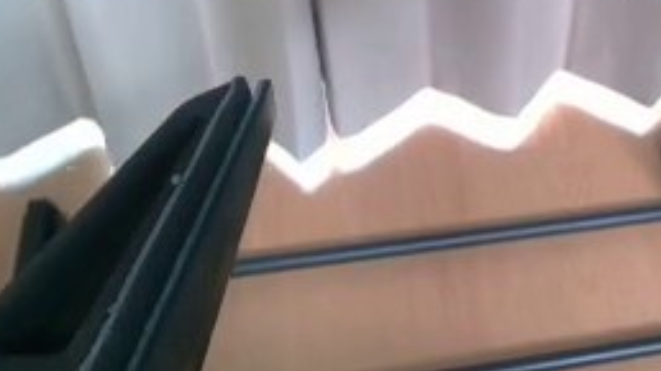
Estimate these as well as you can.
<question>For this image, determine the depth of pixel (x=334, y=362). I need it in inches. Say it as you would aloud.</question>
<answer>Thirty-five inches.</answer>
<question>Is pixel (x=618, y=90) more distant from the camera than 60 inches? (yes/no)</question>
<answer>No.</answer>
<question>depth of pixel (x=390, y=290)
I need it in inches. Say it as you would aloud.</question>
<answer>Thirty-seven inches.</answer>
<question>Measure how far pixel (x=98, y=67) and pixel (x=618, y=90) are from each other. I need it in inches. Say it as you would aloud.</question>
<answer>Twenty-four inches.</answer>
